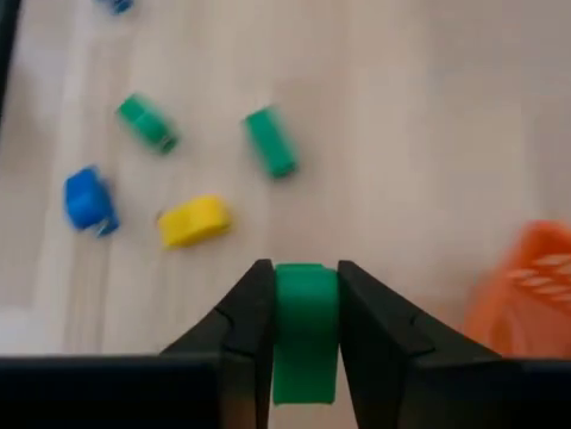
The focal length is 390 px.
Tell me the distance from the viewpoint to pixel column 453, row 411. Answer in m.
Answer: 0.05 m
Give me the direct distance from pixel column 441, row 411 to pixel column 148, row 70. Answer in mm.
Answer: 255 mm
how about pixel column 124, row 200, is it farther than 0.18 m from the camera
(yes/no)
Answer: yes
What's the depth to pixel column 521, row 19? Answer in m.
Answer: 0.22 m
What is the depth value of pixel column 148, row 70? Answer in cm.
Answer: 25 cm
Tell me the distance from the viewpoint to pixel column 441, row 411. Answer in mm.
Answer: 51 mm
